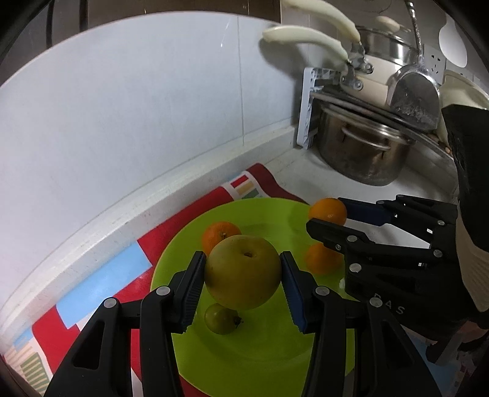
Relative to the camera, the green plate sits at a depth of 11.8 cm.
Along the camera's viewing axis, the big green fruit @ (243, 270) is 9.3 cm out.
To fit around the big green fruit @ (243, 270), the fingers should spread 4.2 cm.
distance from the green plate @ (263, 358) to the big green fruit @ (243, 270) is roughly 9.9 cm
